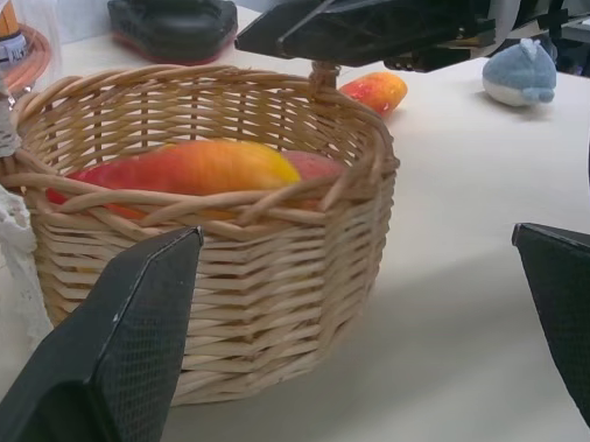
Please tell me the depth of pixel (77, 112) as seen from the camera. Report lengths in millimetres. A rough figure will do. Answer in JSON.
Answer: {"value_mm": 275}
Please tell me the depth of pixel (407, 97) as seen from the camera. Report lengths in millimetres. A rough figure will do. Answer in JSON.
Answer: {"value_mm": 585}
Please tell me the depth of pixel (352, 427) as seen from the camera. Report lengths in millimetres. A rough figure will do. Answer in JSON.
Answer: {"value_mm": 215}
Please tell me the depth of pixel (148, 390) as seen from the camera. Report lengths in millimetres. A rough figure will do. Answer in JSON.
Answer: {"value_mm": 70}
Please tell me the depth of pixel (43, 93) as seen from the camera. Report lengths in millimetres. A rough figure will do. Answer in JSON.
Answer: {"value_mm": 250}
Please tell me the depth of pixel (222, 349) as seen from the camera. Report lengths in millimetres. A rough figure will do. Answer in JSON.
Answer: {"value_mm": 187}
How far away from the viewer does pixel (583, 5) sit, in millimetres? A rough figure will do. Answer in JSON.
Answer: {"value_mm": 202}
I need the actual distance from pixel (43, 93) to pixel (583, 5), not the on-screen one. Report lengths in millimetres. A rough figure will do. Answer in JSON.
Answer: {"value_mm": 275}
